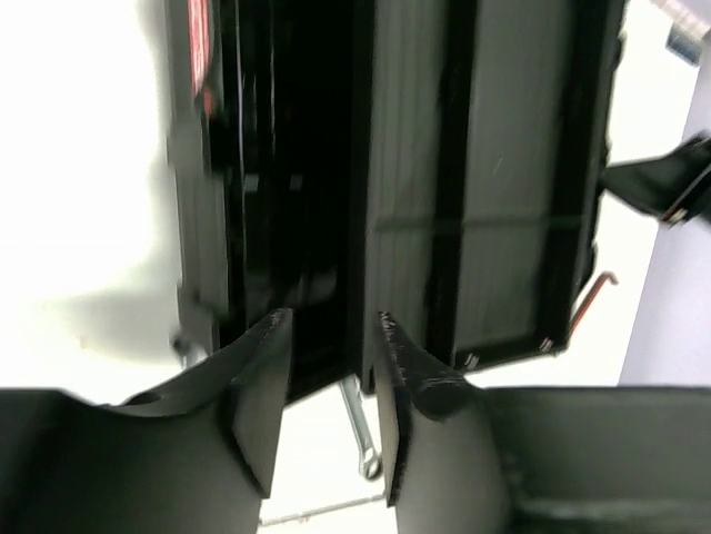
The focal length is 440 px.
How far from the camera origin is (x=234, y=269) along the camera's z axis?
228 mm

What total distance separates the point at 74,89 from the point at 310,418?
0.370 meters

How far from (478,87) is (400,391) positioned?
0.641 ft

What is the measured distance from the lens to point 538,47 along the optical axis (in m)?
0.247

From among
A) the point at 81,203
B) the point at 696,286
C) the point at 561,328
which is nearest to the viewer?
the point at 561,328

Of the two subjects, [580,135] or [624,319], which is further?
[624,319]

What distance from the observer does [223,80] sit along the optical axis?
0.673 feet

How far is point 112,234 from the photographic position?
345 millimetres

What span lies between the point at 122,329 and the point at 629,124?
727mm

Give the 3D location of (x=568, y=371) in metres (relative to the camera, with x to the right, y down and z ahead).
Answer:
(0.359, 0.162, 0.702)

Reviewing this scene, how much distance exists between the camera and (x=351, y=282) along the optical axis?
22.5 centimetres

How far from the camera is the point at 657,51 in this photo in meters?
0.645

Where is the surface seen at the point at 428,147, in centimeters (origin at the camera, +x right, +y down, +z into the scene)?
(4.1, -6.2, 22.0)

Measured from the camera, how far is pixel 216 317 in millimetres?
230

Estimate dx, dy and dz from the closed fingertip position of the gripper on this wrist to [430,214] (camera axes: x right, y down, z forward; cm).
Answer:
(4.9, -4.7, 8.0)

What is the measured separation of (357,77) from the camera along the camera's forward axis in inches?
8.07

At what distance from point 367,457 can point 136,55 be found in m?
0.474

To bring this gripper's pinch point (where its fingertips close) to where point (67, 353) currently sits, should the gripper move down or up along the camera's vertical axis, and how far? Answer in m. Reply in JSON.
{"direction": "down", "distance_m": 0.049}

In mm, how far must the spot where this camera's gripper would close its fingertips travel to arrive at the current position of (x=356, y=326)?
78

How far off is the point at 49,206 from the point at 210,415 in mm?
329

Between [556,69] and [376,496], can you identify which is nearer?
[556,69]

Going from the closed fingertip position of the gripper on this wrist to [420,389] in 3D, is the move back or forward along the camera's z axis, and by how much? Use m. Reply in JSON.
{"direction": "back", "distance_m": 0.070}

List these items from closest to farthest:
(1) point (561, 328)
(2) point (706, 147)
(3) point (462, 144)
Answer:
1. (3) point (462, 144)
2. (1) point (561, 328)
3. (2) point (706, 147)

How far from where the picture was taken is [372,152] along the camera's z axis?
0.203m

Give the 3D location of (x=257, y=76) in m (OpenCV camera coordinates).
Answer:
(-0.045, -0.097, 0.216)

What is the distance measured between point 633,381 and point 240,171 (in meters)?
0.875

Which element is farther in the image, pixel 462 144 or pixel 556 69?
pixel 556 69
